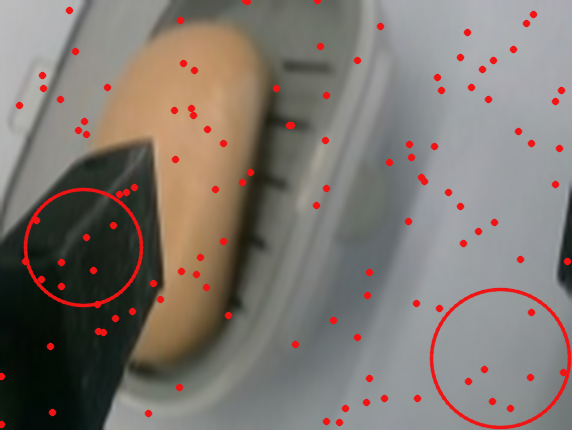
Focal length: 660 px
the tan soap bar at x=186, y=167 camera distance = 17.1 cm.
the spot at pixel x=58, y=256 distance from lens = 7.3 cm.
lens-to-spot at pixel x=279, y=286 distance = 16.7 cm.
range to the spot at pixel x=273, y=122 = 18.2 cm.
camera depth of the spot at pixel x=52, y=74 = 24.2 cm.
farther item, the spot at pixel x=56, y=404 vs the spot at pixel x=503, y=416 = The spot at pixel x=503, y=416.
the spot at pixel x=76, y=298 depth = 7.7 cm.
